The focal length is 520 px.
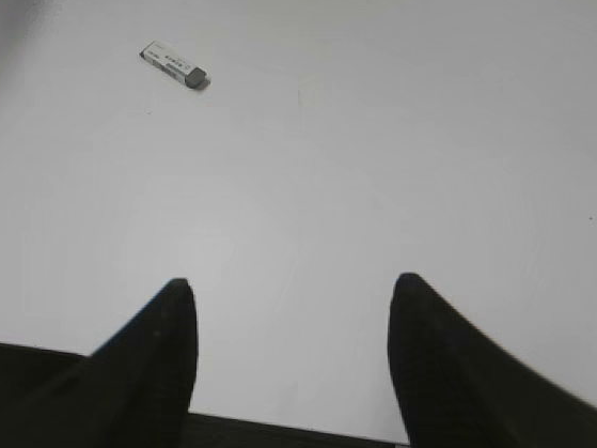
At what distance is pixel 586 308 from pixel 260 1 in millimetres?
345

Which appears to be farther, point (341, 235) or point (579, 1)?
point (579, 1)

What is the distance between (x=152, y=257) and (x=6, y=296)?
3.78 inches

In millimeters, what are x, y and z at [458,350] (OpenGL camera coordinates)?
(26, -21, -87)

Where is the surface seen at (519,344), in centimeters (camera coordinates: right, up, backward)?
(13.5, -7.3, -32.4)

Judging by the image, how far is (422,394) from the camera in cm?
10.0

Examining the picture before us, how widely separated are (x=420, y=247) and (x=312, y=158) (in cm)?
10.0

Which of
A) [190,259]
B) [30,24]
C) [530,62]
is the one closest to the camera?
[190,259]

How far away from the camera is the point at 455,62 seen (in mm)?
413

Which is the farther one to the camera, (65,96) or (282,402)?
(65,96)

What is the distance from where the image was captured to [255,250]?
355mm

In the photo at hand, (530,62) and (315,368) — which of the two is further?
(530,62)

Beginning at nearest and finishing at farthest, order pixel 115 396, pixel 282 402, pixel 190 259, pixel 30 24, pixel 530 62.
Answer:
pixel 115 396 < pixel 282 402 < pixel 190 259 < pixel 530 62 < pixel 30 24

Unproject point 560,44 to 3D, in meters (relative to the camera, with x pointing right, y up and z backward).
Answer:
(0.209, 0.143, -0.416)

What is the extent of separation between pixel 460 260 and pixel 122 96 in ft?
0.93

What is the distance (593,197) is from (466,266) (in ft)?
0.34

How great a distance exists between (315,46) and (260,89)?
0.06 m

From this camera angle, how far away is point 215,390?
0.32 m

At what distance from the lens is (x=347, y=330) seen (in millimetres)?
331

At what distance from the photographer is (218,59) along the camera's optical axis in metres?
0.42

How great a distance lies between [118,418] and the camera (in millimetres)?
72

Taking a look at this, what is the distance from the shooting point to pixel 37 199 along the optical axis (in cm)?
37.7

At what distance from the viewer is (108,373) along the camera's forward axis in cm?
8.0
